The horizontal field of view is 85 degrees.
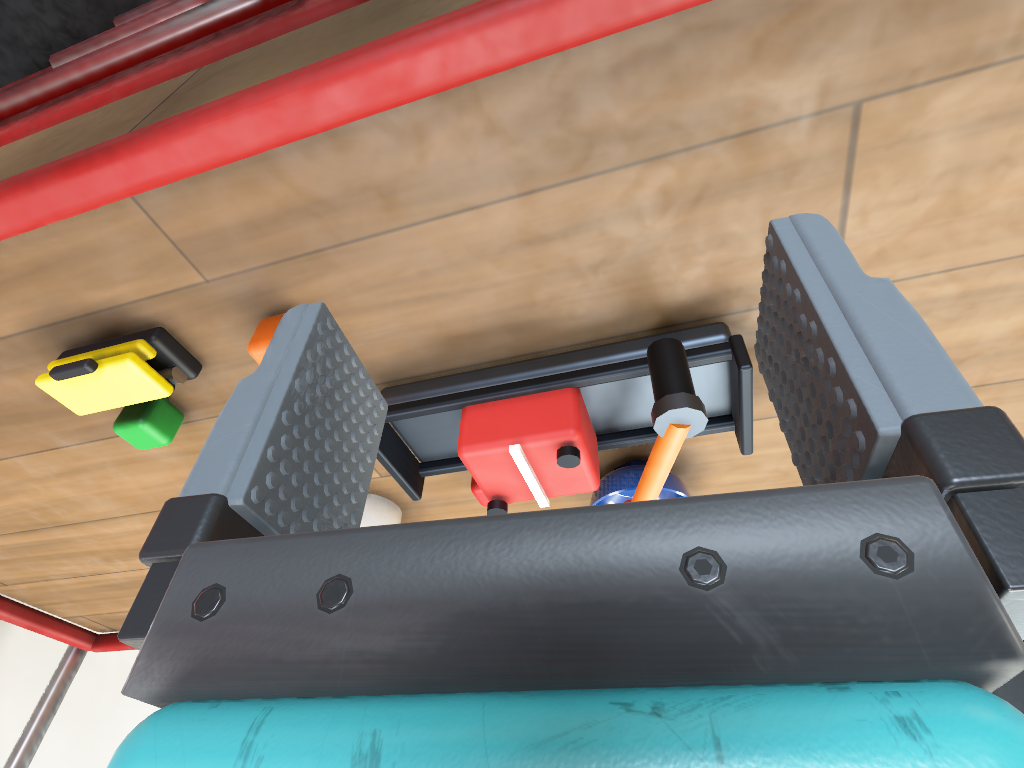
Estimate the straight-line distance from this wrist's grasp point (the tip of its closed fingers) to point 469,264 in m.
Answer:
0.282

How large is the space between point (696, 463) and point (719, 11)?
1.340 ft

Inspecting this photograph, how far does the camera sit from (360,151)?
1.118ft

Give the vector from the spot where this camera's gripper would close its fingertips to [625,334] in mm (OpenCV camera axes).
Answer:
(83, -26, 315)

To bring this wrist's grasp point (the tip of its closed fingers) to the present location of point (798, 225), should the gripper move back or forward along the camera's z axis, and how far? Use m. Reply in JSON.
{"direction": "back", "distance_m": 0.027}

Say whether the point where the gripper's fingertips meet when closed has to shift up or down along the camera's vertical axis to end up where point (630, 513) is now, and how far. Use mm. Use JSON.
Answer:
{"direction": "down", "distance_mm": 28}

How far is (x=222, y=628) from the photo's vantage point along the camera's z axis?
6.8 cm

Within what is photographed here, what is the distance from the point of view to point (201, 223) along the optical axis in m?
0.383

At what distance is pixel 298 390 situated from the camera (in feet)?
0.365

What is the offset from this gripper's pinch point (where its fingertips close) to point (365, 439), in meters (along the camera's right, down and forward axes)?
(-0.044, 0.027, 0.006)

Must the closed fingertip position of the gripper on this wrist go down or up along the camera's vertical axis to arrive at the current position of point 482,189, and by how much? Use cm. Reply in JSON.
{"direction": "up", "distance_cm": 11.1}

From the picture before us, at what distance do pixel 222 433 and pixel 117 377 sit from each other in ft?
1.389

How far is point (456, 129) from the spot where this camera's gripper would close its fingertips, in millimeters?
244

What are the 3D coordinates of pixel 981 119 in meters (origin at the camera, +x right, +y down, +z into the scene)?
(0.264, -0.149, 0.313)

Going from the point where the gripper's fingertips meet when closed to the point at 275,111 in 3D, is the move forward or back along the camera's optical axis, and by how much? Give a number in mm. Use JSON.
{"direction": "forward", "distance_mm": 165}

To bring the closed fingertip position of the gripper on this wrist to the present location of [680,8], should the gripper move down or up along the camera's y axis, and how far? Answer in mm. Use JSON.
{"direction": "up", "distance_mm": 160}

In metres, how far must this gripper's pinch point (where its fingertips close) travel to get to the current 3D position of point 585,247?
0.271

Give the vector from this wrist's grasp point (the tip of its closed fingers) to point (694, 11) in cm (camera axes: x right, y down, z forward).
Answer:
(8.4, -17.4, 15.0)

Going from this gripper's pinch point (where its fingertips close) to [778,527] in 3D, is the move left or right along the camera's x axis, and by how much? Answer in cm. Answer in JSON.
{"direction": "right", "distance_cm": 2.1}

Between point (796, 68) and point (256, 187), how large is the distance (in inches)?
12.85
